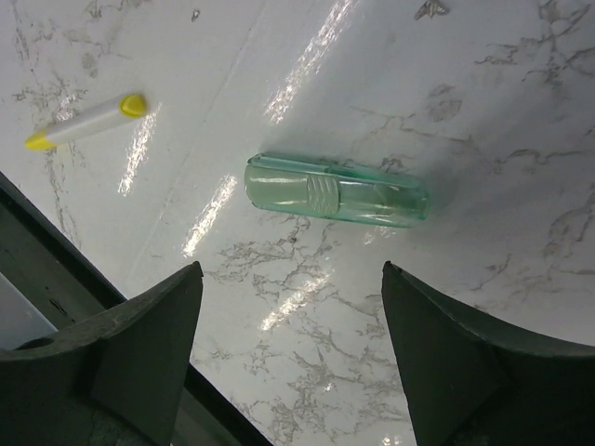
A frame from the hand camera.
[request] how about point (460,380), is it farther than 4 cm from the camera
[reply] yes
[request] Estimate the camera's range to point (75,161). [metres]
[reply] 0.256 m
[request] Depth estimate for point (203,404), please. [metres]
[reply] 0.331 m
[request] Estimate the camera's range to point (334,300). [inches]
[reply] 7.9 in
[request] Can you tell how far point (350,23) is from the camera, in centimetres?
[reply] 13.6 cm
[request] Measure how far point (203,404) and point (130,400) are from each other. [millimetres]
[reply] 279 mm
